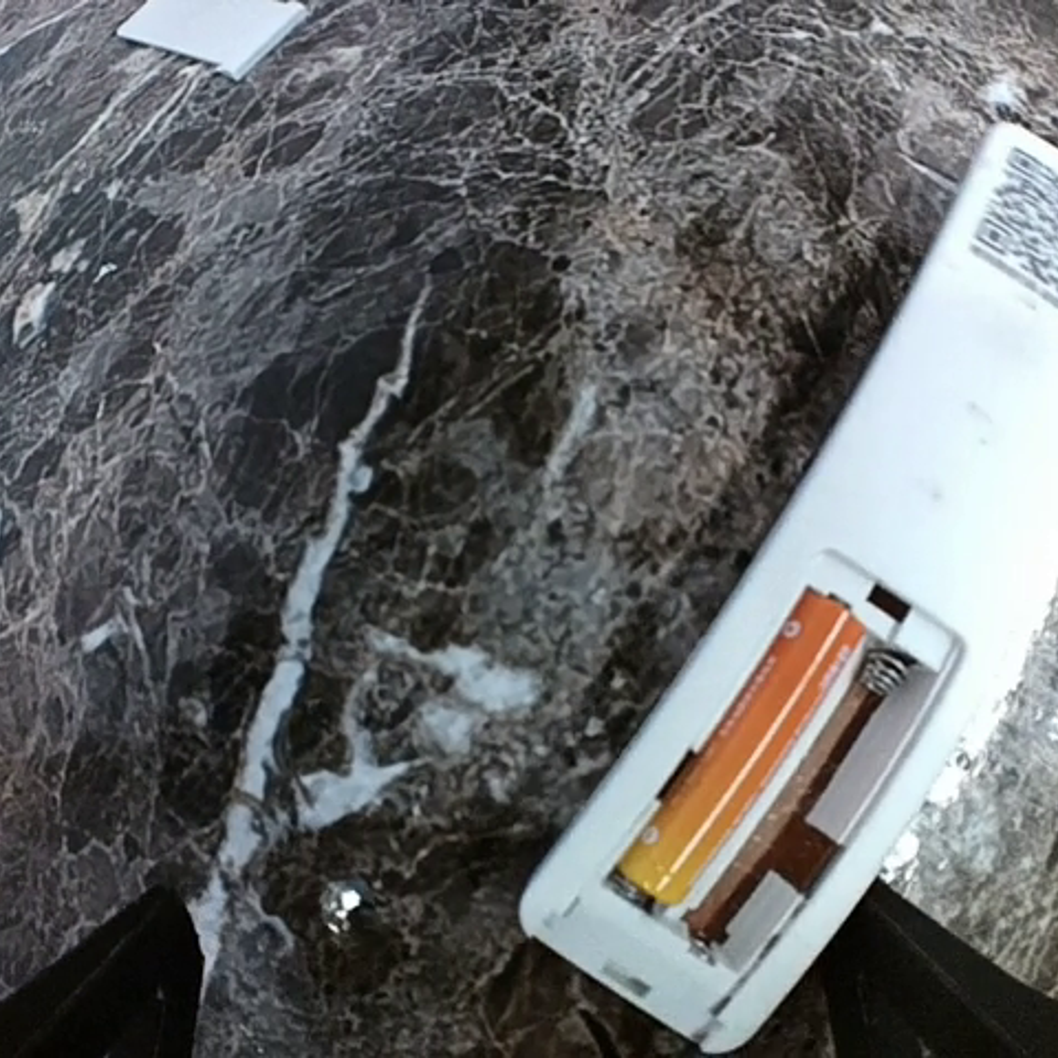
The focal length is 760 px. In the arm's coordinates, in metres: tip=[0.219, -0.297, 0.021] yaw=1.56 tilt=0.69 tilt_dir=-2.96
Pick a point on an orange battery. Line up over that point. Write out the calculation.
Orange battery: at (717, 787)
Going straight down, the gripper lands at: (525, 912)
Error right in the image ~ 0.027 m
Error up in the image ~ 0.020 m
Image right, in the arm's axes = (cos(yaw), sin(yaw)) = (cos(1.56), sin(1.56)) = (0.011, 1.000)
Image up, in the arm's axes = (-sin(yaw), cos(yaw)) = (-1.000, 0.011)
Move = error right * image right + error up * image up = 0.027 * (0.011, 1.000) + 0.020 * (-1.000, 0.011) = (-0.020, 0.027) m
New position = tip + move = (0.219, -0.297) + (-0.020, 0.027) = (0.199, -0.270) m
Distance to move = sqrt((-0.020)**2 + 0.027**2) = 0.034 m
Lined up to begin with (within 0.02 m)? 0.034 >= 0.02, so no
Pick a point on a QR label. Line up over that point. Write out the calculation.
QR label: at (1045, 232)
Going straight down, the gripper lands at: (525, 912)
Error right in the image ~ 0.089 m
Error up in the image ~ 0.095 m
Image right, in the arm's axes = (cos(yaw), sin(yaw)) = (cos(1.56), sin(1.56)) = (0.011, 1.000)
Image up, in the arm's axes = (-sin(yaw), cos(yaw)) = (-1.000, 0.011)
Move = error right * image right + error up * image up = 0.089 * (0.011, 1.000) + 0.095 * (-1.000, 0.011) = (-0.094, 0.090) m
New position = tip + move = (0.219, -0.297) + (-0.094, 0.090) = (0.125, -0.207) m
Distance to move = sqrt((-0.094)**2 + 0.090**2) = 0.130 m
Lined up to begin with (within 0.02 m)? 0.130 >= 0.02, so no
